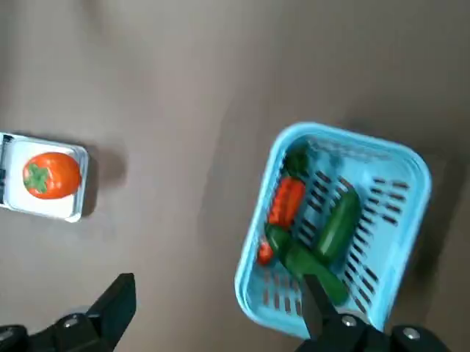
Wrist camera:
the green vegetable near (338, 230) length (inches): 5.1
